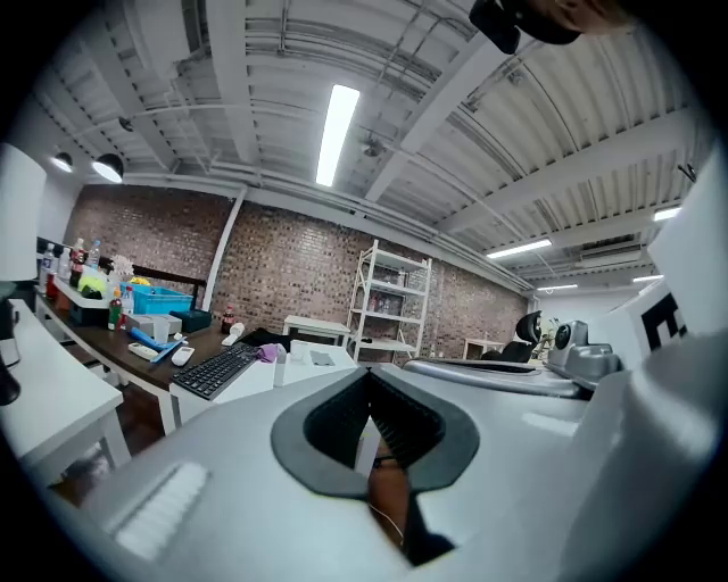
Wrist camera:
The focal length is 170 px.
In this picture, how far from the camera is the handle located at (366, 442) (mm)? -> The depth is 381 mm.
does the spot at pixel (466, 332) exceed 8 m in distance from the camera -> no
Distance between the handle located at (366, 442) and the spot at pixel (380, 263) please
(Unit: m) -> About 2.505 m.
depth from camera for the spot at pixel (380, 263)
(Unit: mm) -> It's about 2733 mm away.
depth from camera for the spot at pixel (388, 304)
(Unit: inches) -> It's roughly 91.5 in from the lens.
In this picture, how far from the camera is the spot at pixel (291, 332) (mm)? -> 2235 mm from the camera.
